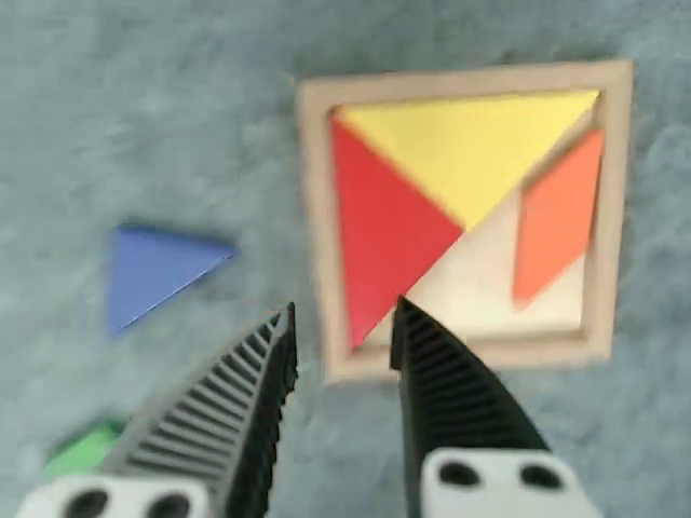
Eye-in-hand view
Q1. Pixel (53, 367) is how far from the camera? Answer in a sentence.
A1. The camera is 20.3 centimetres from pixel (53, 367).

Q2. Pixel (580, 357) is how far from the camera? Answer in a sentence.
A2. The camera is 20.2 centimetres from pixel (580, 357).

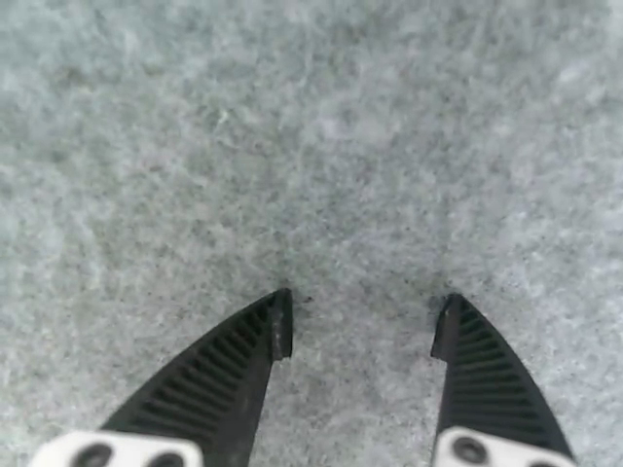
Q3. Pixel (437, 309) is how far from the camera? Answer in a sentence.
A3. The camera is 11.3 centimetres from pixel (437, 309).

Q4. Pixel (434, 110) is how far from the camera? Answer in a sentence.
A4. The camera is 9.8 centimetres from pixel (434, 110).

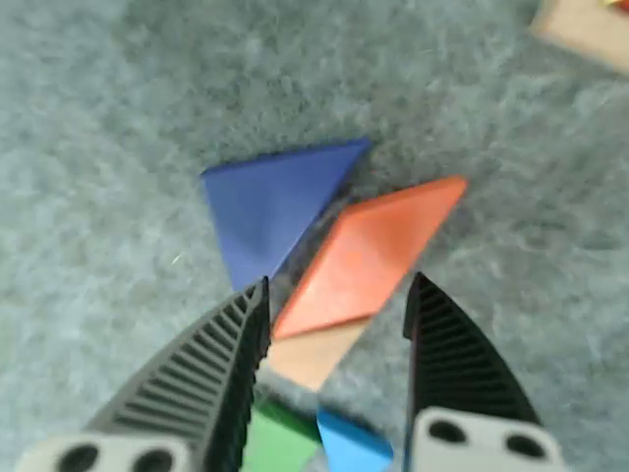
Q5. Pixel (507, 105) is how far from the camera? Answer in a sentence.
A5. The camera is 12.5 centimetres from pixel (507, 105).

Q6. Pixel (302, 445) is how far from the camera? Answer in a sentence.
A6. The camera is 16.1 centimetres from pixel (302, 445).

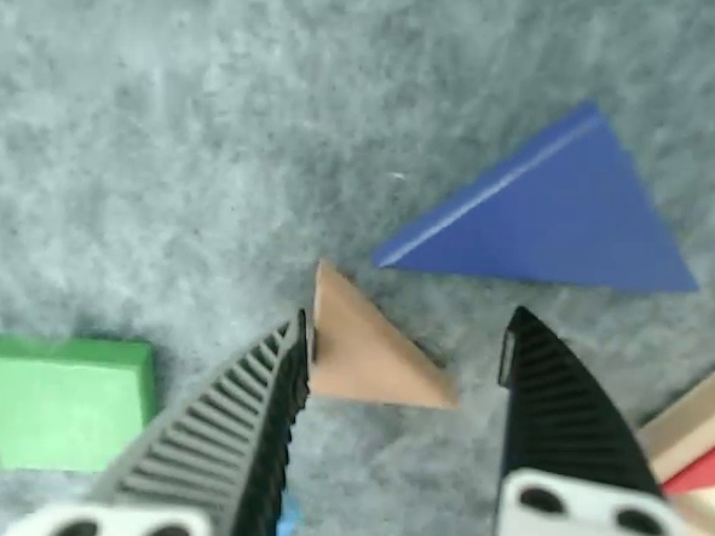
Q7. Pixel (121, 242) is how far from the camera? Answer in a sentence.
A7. The camera is 11.1 centimetres from pixel (121, 242).

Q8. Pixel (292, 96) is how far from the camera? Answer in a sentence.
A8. The camera is 9.7 centimetres from pixel (292, 96).

